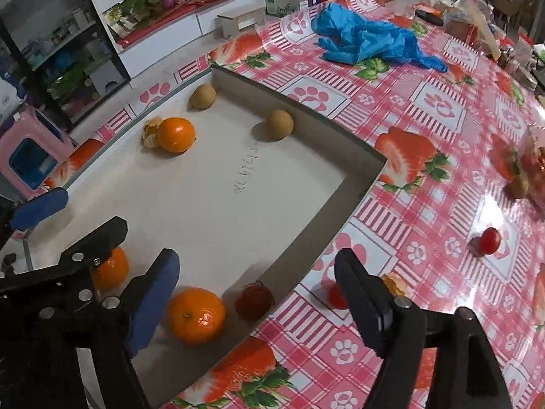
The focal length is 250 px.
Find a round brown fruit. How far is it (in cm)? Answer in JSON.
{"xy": [203, 98], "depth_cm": 24.4}
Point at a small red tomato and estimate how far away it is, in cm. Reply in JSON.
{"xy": [334, 300], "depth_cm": 14.3}
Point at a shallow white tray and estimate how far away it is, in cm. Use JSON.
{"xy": [234, 233], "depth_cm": 18.4}
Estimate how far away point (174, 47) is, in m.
1.305
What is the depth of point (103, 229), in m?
0.126
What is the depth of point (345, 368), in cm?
12.7
